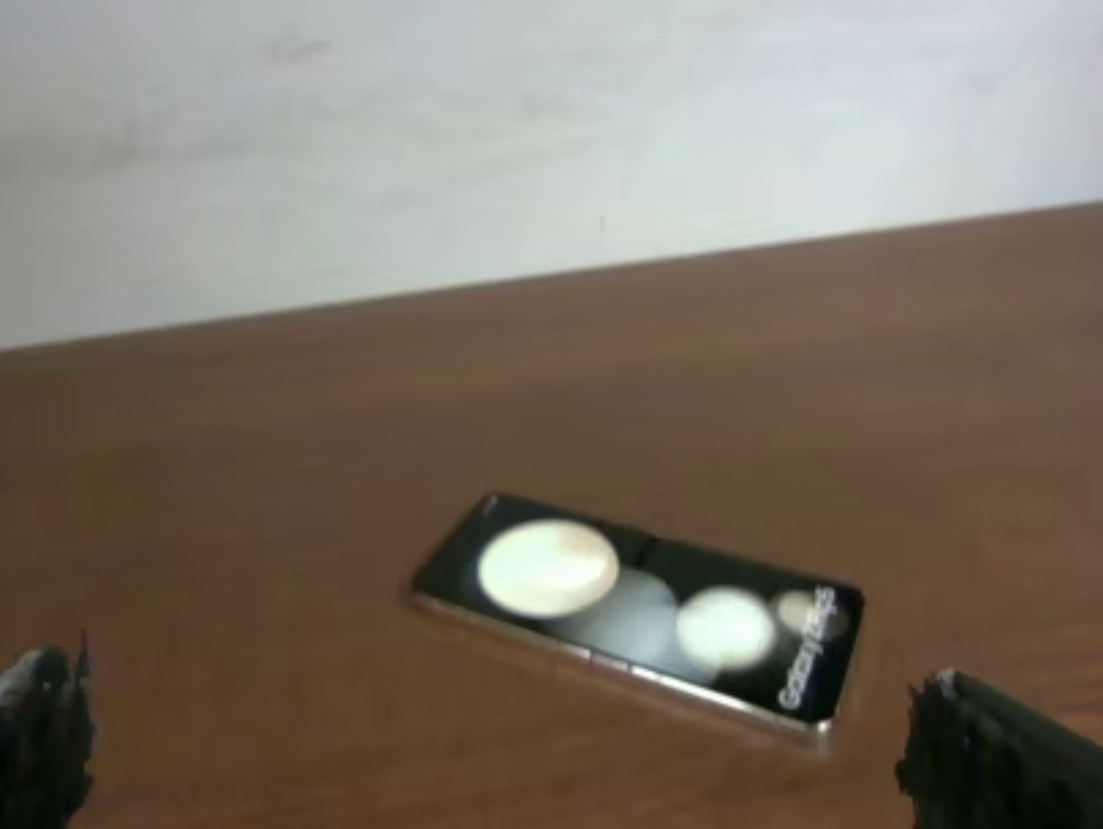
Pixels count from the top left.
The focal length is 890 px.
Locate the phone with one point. x=628, y=615
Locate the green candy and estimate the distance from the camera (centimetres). not found
